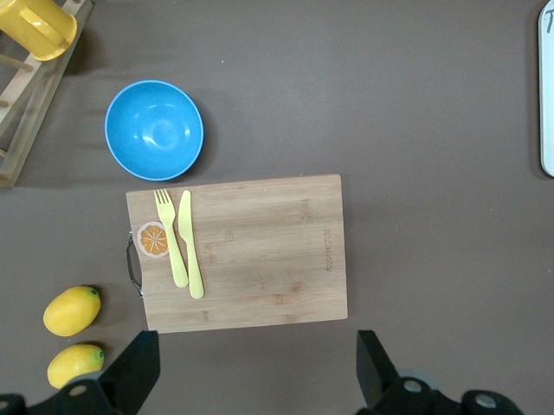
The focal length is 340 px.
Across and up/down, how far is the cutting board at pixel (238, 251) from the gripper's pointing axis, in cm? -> left by 5.5 centimetres, down by 3.2 centimetres
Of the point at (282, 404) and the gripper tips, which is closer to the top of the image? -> the gripper tips
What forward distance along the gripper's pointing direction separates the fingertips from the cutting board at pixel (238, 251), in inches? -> ~14.3 inches
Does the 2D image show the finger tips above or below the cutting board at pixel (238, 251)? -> below
